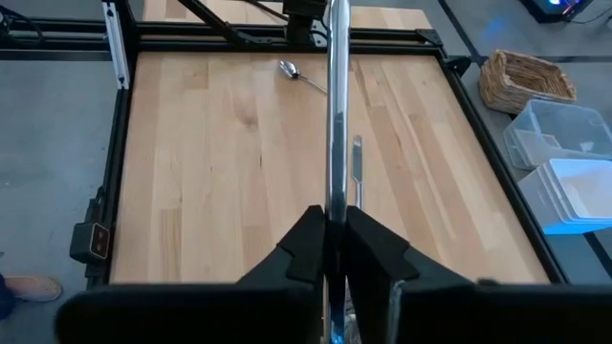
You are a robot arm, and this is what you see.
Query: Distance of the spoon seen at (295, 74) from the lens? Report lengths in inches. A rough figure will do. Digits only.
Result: 27
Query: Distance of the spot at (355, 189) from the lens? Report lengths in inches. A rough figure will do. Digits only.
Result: 23
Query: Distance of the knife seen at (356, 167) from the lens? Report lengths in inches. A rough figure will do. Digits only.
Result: 23
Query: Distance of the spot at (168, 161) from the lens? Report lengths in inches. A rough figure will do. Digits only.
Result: 21
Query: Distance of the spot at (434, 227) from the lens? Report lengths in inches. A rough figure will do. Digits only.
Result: 22
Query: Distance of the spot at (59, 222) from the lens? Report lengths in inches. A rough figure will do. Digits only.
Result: 49
